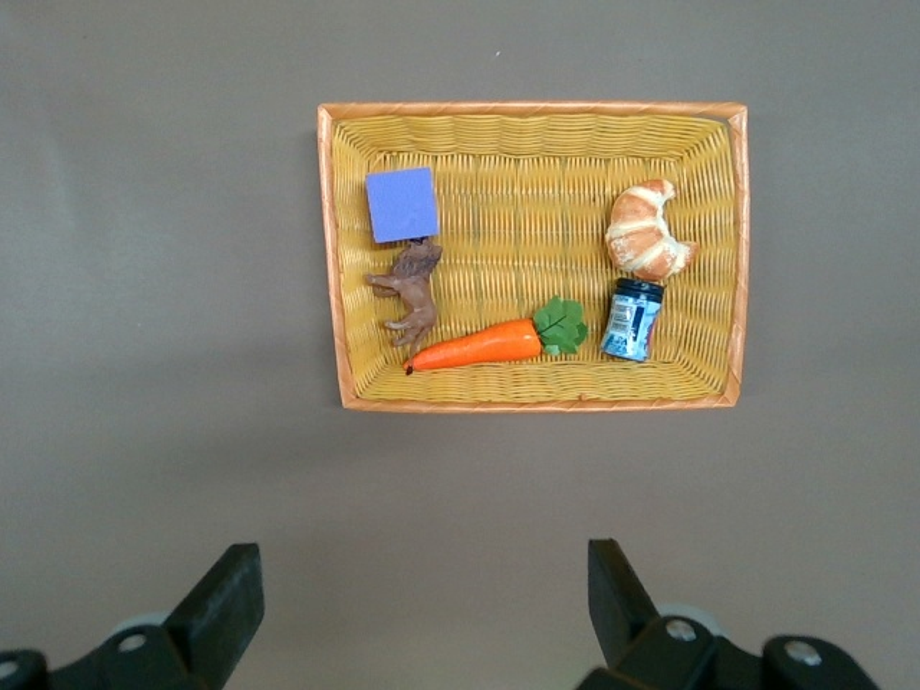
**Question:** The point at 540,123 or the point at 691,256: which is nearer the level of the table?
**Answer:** the point at 691,256

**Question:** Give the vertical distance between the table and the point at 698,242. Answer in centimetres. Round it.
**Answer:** around 2 cm

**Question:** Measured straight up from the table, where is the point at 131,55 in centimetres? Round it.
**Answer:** around 0 cm

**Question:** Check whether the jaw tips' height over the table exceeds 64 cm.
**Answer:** no

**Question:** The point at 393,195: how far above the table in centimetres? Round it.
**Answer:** around 6 cm

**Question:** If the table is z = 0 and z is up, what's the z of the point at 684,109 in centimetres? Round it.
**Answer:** around 7 cm

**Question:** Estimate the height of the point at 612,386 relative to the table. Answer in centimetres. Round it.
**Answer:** around 3 cm

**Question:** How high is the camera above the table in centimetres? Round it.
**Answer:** around 57 cm

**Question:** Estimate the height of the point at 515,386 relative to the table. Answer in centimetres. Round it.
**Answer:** around 3 cm

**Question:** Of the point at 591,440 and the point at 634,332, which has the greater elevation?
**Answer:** the point at 634,332

